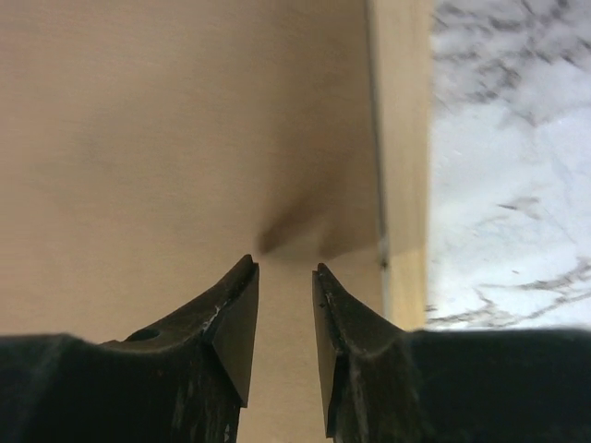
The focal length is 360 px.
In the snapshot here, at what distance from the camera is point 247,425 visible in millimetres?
280

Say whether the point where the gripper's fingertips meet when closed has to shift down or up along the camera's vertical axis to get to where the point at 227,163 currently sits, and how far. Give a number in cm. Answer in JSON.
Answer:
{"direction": "up", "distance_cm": 4.4}

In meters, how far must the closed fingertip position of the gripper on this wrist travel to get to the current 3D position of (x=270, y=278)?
0.034

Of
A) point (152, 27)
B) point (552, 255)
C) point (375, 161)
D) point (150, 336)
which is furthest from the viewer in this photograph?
point (552, 255)

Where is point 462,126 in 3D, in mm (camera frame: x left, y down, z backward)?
(-58, -35, -128)

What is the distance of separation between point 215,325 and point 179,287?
11.3cm

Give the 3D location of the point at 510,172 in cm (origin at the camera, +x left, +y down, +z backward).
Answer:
(-8.1, -2.0, -13.7)

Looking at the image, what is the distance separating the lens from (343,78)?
12.0 centimetres

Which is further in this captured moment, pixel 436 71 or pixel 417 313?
pixel 417 313

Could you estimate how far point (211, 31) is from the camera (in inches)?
4.56

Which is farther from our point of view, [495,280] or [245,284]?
[495,280]

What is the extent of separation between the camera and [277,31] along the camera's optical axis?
114mm

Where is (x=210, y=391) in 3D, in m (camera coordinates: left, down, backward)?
(0.020, 0.037, -0.080)

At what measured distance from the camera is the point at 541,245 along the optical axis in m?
0.156

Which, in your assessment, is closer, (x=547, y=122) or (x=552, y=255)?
(x=547, y=122)

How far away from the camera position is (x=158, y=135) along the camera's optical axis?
0.139 meters

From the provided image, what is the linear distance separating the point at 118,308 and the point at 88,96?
0.403 feet

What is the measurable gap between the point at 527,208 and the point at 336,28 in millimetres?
103

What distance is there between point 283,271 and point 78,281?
0.114 metres

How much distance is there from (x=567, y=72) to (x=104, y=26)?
0.150 metres

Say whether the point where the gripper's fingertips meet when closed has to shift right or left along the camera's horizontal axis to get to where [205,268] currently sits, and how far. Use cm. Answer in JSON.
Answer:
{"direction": "left", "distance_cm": 4.1}

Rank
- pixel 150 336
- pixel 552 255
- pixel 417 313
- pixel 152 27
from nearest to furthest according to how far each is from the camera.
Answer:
pixel 150 336 → pixel 152 27 → pixel 552 255 → pixel 417 313

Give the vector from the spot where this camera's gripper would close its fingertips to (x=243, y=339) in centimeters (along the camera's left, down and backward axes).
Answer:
(1.4, 2.1, 2.2)

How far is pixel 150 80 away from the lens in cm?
12.6

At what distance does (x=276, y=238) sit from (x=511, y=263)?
107 mm

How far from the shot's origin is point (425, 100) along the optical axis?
0.123m

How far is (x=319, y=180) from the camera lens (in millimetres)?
145
